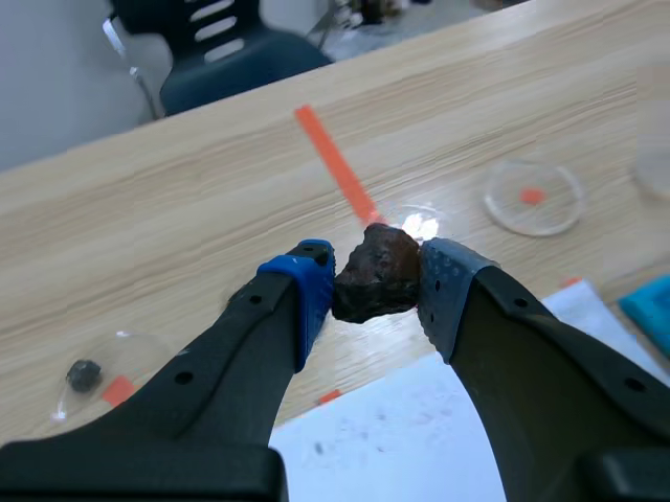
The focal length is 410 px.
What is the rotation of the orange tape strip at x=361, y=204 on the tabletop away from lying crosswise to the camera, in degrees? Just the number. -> 66
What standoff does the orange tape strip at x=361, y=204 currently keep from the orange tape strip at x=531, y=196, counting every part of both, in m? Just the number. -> 0.133
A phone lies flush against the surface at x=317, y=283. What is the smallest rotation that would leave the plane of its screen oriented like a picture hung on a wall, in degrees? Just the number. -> 6
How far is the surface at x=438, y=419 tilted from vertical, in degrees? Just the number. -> 90
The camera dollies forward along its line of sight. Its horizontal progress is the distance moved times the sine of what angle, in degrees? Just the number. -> 34
